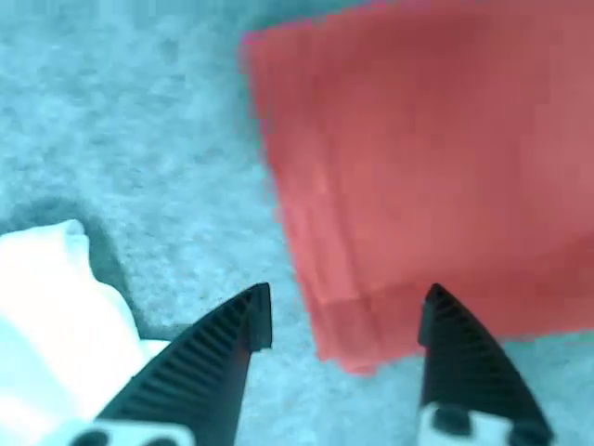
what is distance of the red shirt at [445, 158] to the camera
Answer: 0.159 m.
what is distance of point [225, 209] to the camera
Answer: 0.164 m.
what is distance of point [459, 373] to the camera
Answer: 0.089 m.
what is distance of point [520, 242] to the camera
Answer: 0.176 m.
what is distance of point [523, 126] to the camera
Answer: 0.156 m.
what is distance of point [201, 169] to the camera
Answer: 0.157 m.
